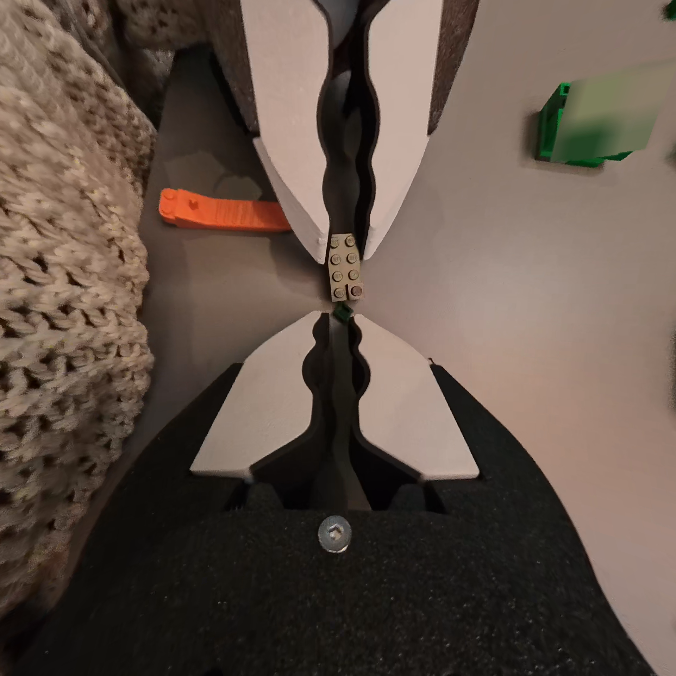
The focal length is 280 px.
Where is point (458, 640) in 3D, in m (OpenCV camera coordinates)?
(0.016, 0.041, 0.039)

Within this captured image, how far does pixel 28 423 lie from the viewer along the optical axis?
0.08 m

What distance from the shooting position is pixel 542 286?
5.82 inches

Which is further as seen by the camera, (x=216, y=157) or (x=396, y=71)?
(x=216, y=157)

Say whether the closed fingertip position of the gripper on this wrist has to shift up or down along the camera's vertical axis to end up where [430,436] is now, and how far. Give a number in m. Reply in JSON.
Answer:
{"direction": "down", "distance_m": 0.034}

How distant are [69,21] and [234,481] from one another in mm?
192

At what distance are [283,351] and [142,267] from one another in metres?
0.09

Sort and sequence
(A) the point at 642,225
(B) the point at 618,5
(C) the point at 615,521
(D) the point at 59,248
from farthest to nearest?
(B) the point at 618,5, (A) the point at 642,225, (C) the point at 615,521, (D) the point at 59,248

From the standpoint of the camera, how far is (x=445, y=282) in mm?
149

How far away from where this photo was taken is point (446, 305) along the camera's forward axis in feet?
0.48

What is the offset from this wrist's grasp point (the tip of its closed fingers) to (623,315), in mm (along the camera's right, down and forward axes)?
(145, -2, 1)

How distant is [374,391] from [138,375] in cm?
9.8

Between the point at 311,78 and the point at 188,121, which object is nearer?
the point at 311,78

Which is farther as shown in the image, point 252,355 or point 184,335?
point 184,335

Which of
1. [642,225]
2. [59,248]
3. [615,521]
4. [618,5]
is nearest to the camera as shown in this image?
[59,248]

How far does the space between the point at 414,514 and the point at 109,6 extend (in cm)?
24.5

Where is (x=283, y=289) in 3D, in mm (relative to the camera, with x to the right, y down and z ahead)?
(-29, -26, 151)

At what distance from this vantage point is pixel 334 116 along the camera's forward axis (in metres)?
0.17

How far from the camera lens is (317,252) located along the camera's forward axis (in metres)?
0.13

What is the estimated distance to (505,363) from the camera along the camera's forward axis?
0.14m

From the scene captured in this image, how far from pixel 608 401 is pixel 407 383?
0.12 meters

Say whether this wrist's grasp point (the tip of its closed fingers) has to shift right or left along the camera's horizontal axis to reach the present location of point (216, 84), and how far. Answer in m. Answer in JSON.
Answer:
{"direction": "left", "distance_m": 0.073}

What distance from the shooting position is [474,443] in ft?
0.23

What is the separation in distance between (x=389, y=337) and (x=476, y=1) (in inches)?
4.62

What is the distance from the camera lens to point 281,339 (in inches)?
4.15

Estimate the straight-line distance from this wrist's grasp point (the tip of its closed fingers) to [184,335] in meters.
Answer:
0.08

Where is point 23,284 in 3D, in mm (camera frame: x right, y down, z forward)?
(-84, -14, 76)
